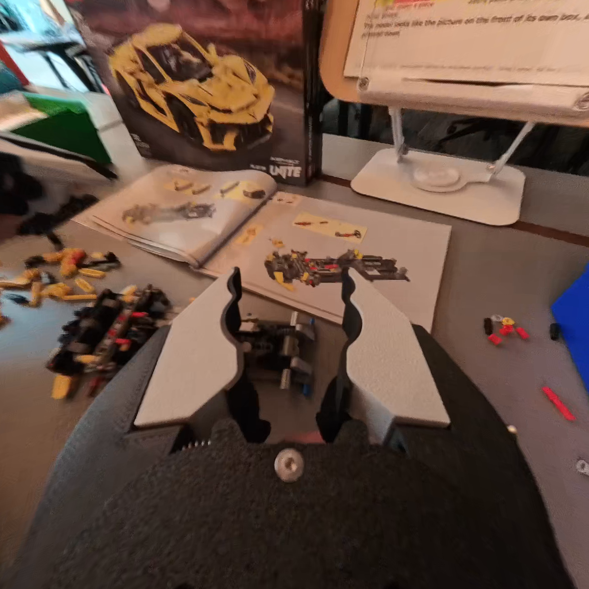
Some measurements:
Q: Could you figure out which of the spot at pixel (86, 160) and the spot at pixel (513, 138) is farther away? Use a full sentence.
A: For the spot at pixel (86, 160) versus the spot at pixel (513, 138), the deeper object is the spot at pixel (513, 138).
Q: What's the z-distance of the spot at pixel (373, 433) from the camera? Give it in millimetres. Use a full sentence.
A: From where the picture was taken, the spot at pixel (373, 433) is about 68 mm away.
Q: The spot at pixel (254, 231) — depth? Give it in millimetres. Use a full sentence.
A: From where the picture was taken, the spot at pixel (254, 231) is about 335 mm away.
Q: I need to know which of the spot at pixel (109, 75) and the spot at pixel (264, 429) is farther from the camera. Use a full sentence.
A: Ranking the spot at pixel (109, 75) and the spot at pixel (264, 429) by depth, the farther comes out as the spot at pixel (109, 75).
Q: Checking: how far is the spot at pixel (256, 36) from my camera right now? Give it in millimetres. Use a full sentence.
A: The camera sees the spot at pixel (256, 36) at a depth of 289 mm.
